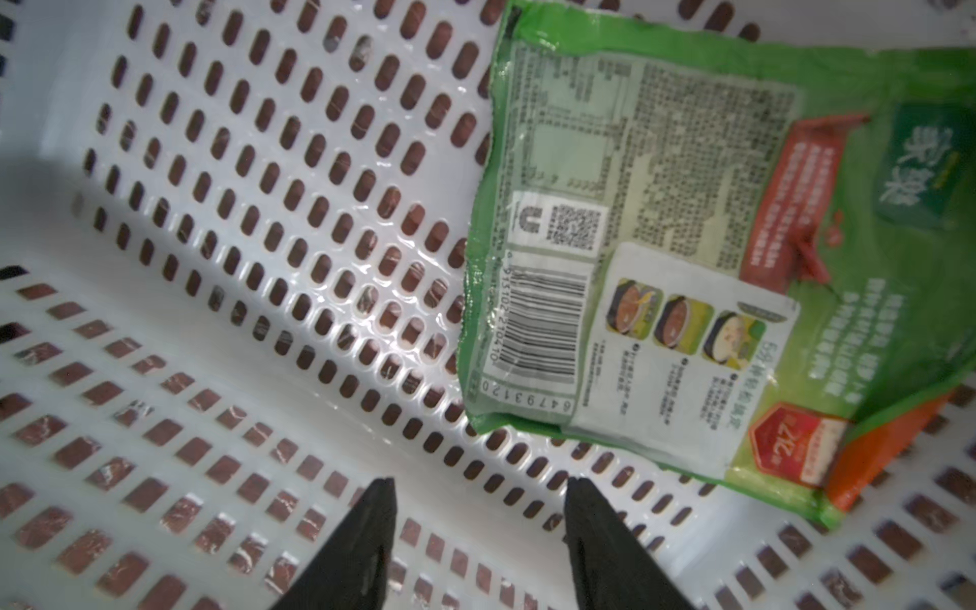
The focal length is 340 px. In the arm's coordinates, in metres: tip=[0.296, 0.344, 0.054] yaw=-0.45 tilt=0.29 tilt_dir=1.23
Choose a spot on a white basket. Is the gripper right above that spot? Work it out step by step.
White basket: at (330, 407)
Spot straight below the gripper: (485, 422)
Offset right in the image ≈ -0.061 m
Offset up in the image ≈ 0.003 m
Image right, in the arm's axes = (cos(yaw), sin(yaw)) = (cos(-0.45), sin(-0.45)) = (0.900, -0.435)
Image up, in the arm's axes = (-sin(yaw), cos(yaw)) = (0.435, 0.900)
Move = offset right × image right + offset up × image up = -0.061 × (0.900, -0.435) + 0.003 × (0.435, 0.900) = (-0.054, 0.029) m
Goal = tip + move = (0.296, 0.344) + (-0.054, 0.029) = (0.242, 0.373) m
Length of the move = √((-0.054)² + 0.029²) = 0.061 m
Lined up (within 0.02 m)? 0.061 ≥ 0.02, so no
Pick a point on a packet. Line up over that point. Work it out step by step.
Packet: at (720, 282)
Spot straight below the gripper: (485, 422)
Offset right in the image ≈ 0.075 m
Offset up in the image ≈ 0.053 m
Image right, in the arm's axes = (cos(yaw), sin(yaw)) = (cos(-0.45), sin(-0.45)) = (0.900, -0.435)
Image up, in the arm's axes = (-sin(yaw), cos(yaw)) = (0.435, 0.900)
Move = offset right × image right + offset up × image up = 0.075 × (0.900, -0.435) + 0.053 × (0.435, 0.900) = (0.091, 0.015) m
Goal = tip + move = (0.296, 0.344) + (0.091, 0.015) = (0.387, 0.359) m
Length of the move = √(0.091² + 0.015²) = 0.092 m
Lined up before the move (within 0.02 m)? 0.092 ≥ 0.02, so no
